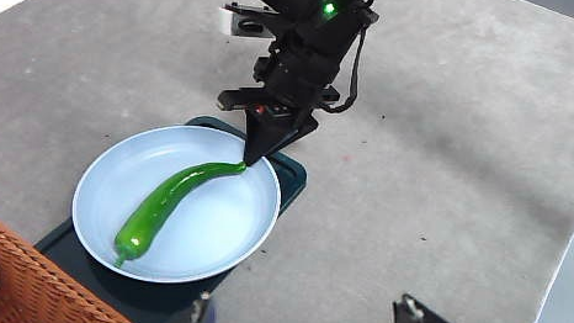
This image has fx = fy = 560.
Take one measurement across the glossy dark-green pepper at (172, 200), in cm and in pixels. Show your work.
Real size: about 14.0 cm
Edges: (116, 248), (219, 162)
Size in pixels = sqrt((219 - 116)^2 + (248 - 162)^2) = 134 px
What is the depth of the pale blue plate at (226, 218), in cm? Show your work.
Real size: about 20.1 cm
Edges: (73, 204), (278, 204)
Size in pixels = 278 - 73 = 205 px
Depth = focal length * real size / size in pixels = 560 * 20.1 / 205 = 54.9 cm
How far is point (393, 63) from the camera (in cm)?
76.5
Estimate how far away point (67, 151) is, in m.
0.622
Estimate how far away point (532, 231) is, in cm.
59.6
